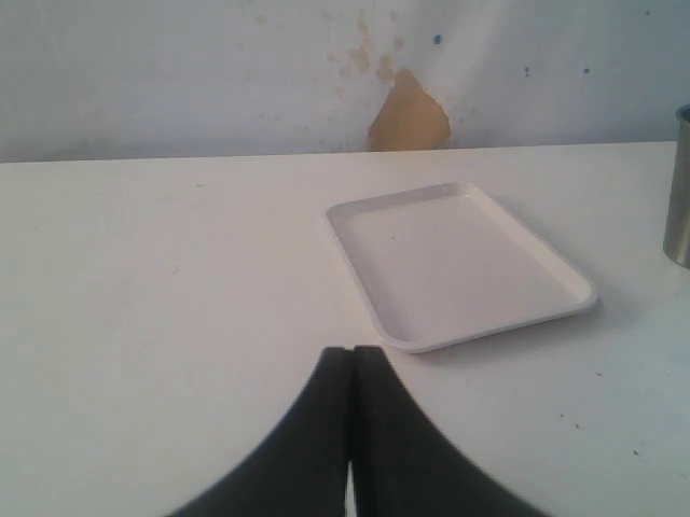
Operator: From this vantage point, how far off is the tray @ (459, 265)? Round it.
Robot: About 49 centimetres
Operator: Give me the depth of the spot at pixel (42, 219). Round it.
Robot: About 61 centimetres
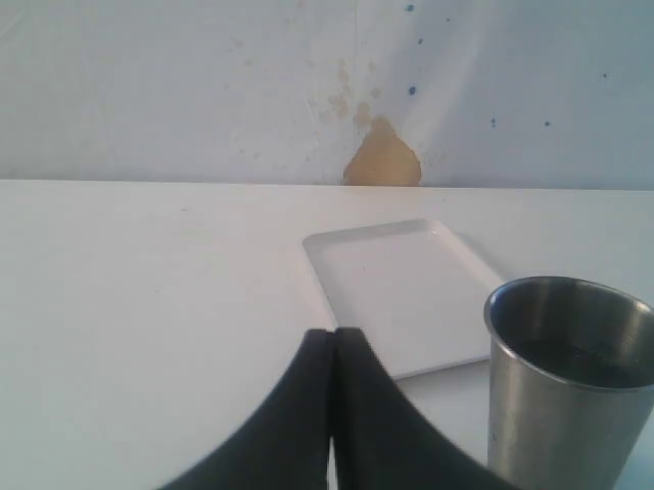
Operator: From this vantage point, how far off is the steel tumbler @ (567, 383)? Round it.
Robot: About 22 centimetres
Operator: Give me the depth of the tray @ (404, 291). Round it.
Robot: About 51 centimetres
